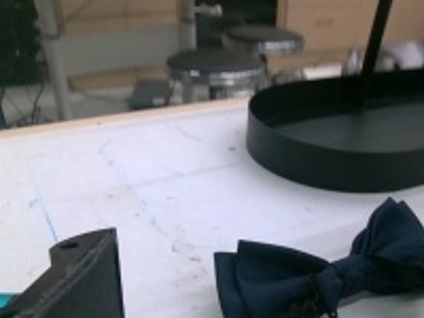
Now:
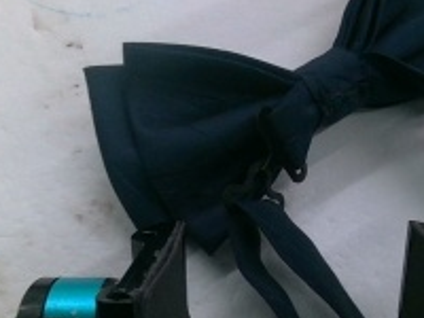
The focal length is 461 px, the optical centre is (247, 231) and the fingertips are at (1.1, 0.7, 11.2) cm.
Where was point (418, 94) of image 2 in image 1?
[402, 282]
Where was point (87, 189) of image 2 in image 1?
out of view
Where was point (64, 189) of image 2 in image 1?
out of view
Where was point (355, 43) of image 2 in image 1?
[361, 251]
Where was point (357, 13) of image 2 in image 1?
[359, 241]
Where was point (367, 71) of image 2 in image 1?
[369, 264]
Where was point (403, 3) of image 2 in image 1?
[385, 239]
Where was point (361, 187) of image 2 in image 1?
out of view
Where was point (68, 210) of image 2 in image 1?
out of view
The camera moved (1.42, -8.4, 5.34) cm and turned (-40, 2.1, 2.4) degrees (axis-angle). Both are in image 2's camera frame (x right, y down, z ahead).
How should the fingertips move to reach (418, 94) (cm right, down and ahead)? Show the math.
Match in image 1: (402, 282)
Lens distortion: small
Corrected for the turn = (402, 282) rotated by (40, -2.1, -2.4) degrees = (406, -83)
Parallax in y = -83 - 94 = -177 px
Pixels from centre = -83 - 231 = -314 px
Depth = (focal length * move down - pixels from centre * move ahead) / parallax = (461 * (-8.4) - (-314) * 5.34) / (-177) = (-3872.4 - (-1676.76)) / (-177) = -2195.64 / (-177) = 12.4 cm
Right of the camera = (x - centre x) * depth / focal length = (418 - 247) * 12.4 / 461 = 4.6 cm
Down from the camera = (y - centre y) * depth / focal length = (94 - 231) * 12.4 / 461 = -3.7 cm
From the fingertips = (right, down, depth) - fingertips = (4.6, -3.7, 12.4) - (1.1, 0.7, 11.2) = (3.5, -4.4, 1.2) cm
Would the fingertips close on that exact spot? no
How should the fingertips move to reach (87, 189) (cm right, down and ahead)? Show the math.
Match in image 1: out of view, so can't triangulate
Depth: about 12.5 cm
Right of the camera = (x - centre x) * depth / focal length = (87 - 247) * 12.5 / 461 = -4.3 cm
Down from the camera = (y - centre y) * depth / focal length = (189 - 231) * 12.5 / 461 = -1.1 cm
From the fingertips = (right, down, depth) - fingertips = (-4.3, -1.1, 12.5) - (1.1, 0.7, 11.2) = (-5.4, -1.8, 1.3) cm
Would the fingertips close on that exact spot? no
